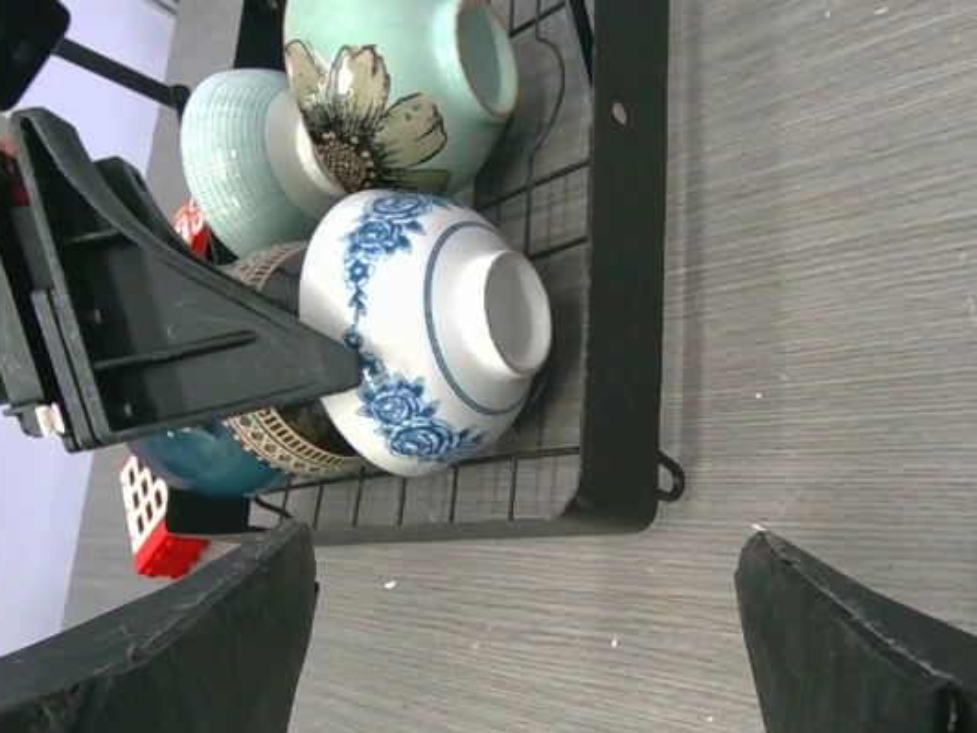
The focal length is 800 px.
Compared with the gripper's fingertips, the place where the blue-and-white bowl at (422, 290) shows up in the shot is higher.
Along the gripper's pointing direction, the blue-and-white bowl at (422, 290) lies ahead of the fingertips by 14 centimetres.
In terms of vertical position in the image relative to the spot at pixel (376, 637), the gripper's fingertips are further up.
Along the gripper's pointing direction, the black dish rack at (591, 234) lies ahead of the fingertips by 15 centimetres.
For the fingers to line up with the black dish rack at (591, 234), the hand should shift 2 centimetres right.
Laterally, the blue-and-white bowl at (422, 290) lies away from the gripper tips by 4 centimetres left.
